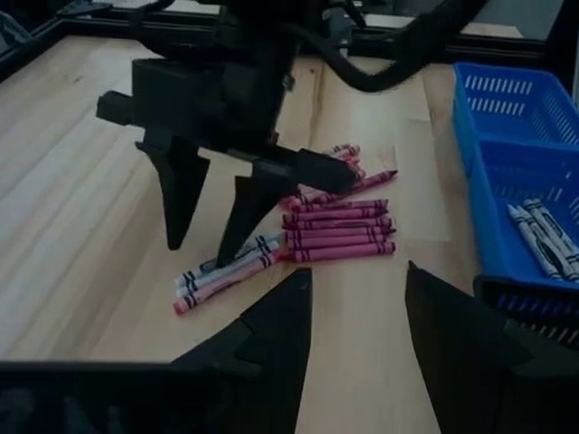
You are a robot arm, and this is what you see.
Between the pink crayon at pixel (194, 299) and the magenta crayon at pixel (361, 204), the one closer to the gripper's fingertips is the pink crayon.
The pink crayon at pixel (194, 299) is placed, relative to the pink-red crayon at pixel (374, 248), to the left in this shot.
